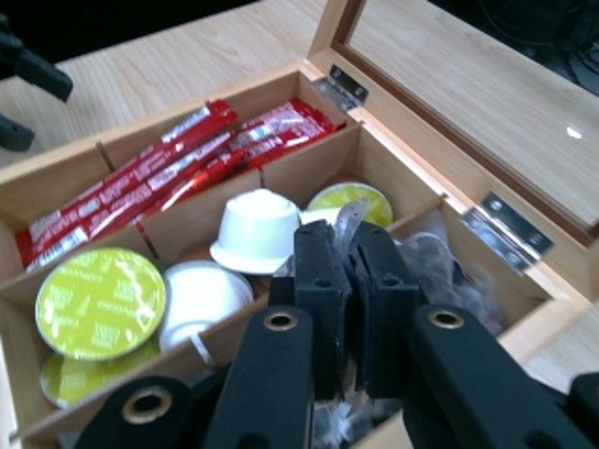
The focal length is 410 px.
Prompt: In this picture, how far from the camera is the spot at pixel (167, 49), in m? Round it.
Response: 0.43 m.

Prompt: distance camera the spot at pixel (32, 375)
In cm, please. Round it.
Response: I'd say 18 cm.

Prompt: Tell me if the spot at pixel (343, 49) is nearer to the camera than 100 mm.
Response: No.

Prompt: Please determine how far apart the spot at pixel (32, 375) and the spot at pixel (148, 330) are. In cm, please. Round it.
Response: They're about 5 cm apart.

